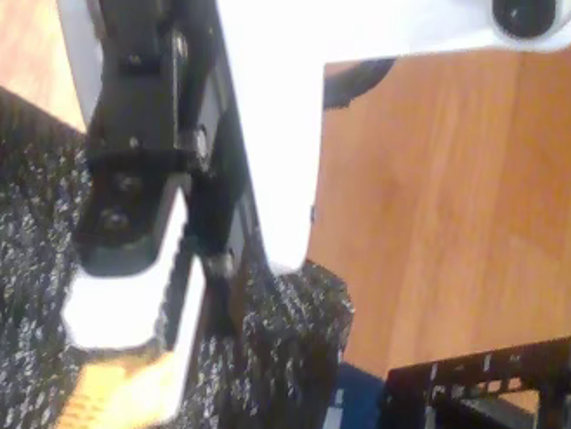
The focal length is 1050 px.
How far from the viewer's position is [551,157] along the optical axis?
2.433 m

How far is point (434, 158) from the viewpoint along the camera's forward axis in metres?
2.186

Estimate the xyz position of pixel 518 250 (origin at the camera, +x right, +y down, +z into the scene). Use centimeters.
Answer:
(49.0, 7.9, 229.2)

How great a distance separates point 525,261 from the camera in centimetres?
229.8

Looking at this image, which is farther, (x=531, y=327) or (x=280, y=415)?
(x=531, y=327)

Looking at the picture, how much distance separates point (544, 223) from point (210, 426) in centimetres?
190.5

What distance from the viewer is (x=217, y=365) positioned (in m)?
0.574

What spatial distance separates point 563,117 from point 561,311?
45.8 centimetres

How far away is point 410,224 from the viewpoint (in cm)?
210.0

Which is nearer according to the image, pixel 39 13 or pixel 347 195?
pixel 39 13

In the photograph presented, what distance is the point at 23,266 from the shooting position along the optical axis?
1.702 ft

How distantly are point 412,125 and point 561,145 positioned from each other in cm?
47.5

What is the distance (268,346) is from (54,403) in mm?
137

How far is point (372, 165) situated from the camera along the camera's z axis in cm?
206.4

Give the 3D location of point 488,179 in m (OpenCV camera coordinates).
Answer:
(0.425, -0.071, 2.280)

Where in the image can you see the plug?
(110, 398)

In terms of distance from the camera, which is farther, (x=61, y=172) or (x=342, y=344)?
(x=342, y=344)

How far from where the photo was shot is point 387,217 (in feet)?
6.771
